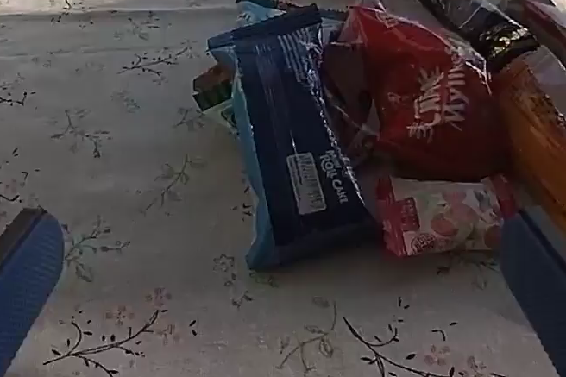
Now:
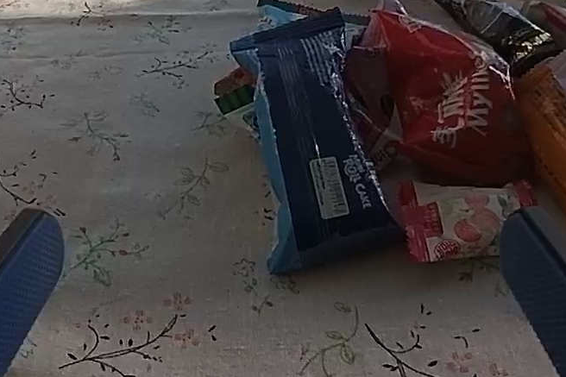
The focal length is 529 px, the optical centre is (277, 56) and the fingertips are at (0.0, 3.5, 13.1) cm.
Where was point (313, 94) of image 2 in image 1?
[290, 91]
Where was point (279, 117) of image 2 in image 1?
[257, 114]
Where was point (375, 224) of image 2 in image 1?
[352, 220]
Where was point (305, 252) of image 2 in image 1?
[283, 247]
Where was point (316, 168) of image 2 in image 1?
[293, 164]
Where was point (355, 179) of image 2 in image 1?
[332, 174]
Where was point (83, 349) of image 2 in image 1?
[66, 345]
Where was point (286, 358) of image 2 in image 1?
[266, 352]
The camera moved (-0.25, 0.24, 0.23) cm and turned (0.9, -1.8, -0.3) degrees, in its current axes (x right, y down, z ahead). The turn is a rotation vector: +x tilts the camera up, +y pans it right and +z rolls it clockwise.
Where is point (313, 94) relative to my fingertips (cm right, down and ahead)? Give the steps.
Match in image 1: (290, 91)
Lens distortion: small
Corrected for the turn = (290, 91) rotated by (-0.9, 1.8, 0.3) degrees = (306, 100)
Shift in x = 306 - 313 = -7 px, too small to triangulate
Depth ≈ 22.7 cm
Right of the camera = (x - centre x) * depth / focal length = (313 - 277) * 22.7 / 529 = 1.5 cm
Down from the camera = (y - centre y) * depth / focal length = (94 - 56) * 22.7 / 529 = 1.6 cm
From the fingertips = (right, down, depth) - fingertips = (1.5, 1.6, 22.7) - (0.0, 3.5, 13.1) = (1.5, -1.9, 9.6) cm
Between the fingers? no
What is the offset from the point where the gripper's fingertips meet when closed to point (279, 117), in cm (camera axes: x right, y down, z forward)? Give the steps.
Match in image 1: (257, 114)
Lens distortion: small
Corrected for the turn = (257, 114) rotated by (-0.9, 1.8, 0.3) degrees = (273, 122)
Shift in x = 273 - 279 = -6 px, too small to triangulate
Depth ≈ 22.0 cm
Right of the camera = (x - centre x) * depth / focal length = (279 - 277) * 22.0 / 529 = 0.1 cm
Down from the camera = (y - centre y) * depth / focal length = (117 - 56) * 22.0 / 529 = 2.5 cm
From the fingertips = (right, down, depth) - fingertips = (0.1, 2.5, 22.0) - (0.0, 3.5, 13.1) = (0.1, -1.0, 8.9) cm
Between the fingers? no
